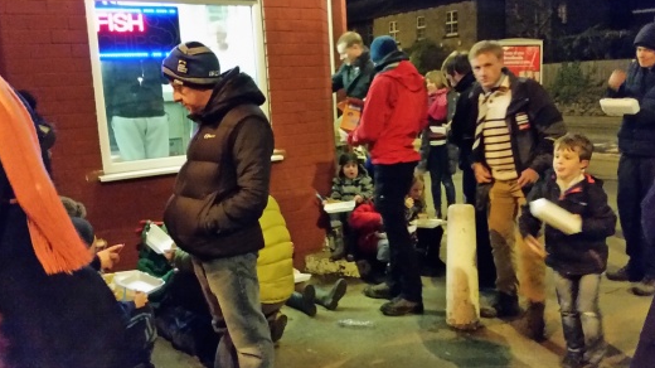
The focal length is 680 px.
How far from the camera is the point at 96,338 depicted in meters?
2.11

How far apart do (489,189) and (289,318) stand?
6.16 feet

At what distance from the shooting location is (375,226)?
6349 mm

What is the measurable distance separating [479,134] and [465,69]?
0.99 metres

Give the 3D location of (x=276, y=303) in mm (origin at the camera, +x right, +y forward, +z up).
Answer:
(-340, 4546, -793)

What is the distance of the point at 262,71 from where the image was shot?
6242 millimetres

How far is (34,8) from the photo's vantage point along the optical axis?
510 cm

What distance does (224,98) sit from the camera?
3357 mm

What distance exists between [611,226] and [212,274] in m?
2.42

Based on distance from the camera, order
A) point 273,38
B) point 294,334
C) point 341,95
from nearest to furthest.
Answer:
point 294,334 → point 273,38 → point 341,95

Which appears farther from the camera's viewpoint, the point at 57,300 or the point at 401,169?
the point at 401,169

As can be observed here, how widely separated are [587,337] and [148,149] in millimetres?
3827

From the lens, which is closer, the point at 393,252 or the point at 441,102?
the point at 393,252

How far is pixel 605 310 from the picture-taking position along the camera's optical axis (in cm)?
543

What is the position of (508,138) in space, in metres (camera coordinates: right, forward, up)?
(1.34, 5.07, 0.34)

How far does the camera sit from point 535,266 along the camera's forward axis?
4.90 m

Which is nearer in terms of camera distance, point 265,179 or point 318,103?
point 265,179

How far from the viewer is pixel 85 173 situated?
544 centimetres

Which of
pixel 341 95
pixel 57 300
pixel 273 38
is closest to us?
pixel 57 300

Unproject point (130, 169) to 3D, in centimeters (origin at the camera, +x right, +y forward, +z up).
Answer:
(-164, 571, 12)

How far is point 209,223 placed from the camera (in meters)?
3.31

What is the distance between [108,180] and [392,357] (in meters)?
2.66

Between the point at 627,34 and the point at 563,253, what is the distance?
2800cm
